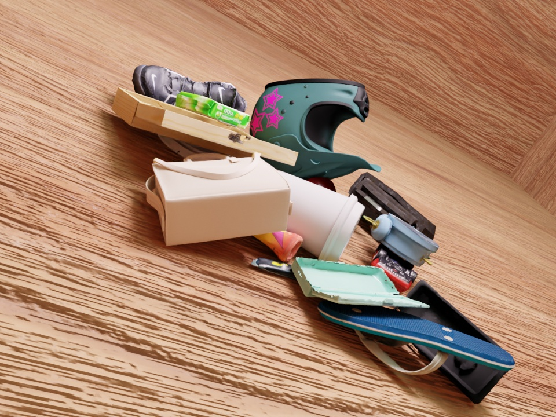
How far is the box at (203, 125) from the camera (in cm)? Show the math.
Opposite edges: (112, 103), (295, 162)
Actual size across the view ~ 33.7 cm
Size in the image = sqrt((295 - 112)**2 + (162 - 103)**2) = 192 px
Focal length ~ 530 px
Depth = focal length * actual size / size in the image = 530 * 33.7 / 192 = 93.0 cm
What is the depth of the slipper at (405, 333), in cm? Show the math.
Opposite edges: (318, 305), (514, 360)
Actual size across the view ~ 30.1 cm
Size in the image = sqrt((514 - 318)**2 + (360 - 305)**2) = 204 px
Depth = focal length * actual size / size in the image = 530 * 30.1 / 204 = 78.2 cm
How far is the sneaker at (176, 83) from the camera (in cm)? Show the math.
Opposite edges: (132, 77), (246, 104)
Actual size across the view ~ 23.5 cm
Size in the image = sqrt((246 - 132)**2 + (104 - 77)**2) = 117 px
Depth = focal length * actual size / size in the image = 530 * 23.5 / 117 = 106.5 cm
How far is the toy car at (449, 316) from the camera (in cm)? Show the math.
Opposite edges: (406, 295), (498, 381)
Actual size across the view ~ 20.4 cm
Size in the image = sqrt((498 - 406)**2 + (381 - 295)**2) = 126 px
Depth = focal length * actual size / size in the image = 530 * 20.4 / 126 = 85.8 cm
